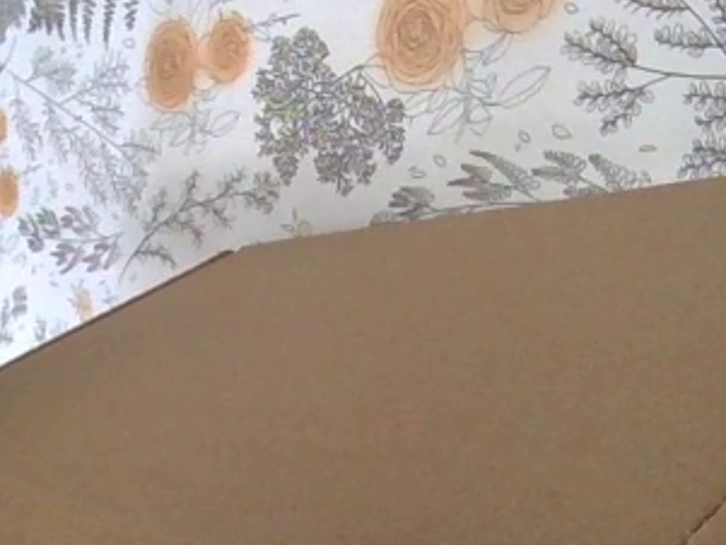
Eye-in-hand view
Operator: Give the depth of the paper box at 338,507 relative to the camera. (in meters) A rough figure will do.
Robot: 0.14 meters
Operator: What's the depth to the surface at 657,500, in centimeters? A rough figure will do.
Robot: 11 centimeters
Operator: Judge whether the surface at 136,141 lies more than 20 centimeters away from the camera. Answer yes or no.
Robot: yes
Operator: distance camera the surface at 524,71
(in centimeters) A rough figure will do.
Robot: 31 centimeters
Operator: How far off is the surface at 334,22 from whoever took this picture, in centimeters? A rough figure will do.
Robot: 37 centimeters
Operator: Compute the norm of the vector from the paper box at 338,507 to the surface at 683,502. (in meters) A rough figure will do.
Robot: 0.05 meters
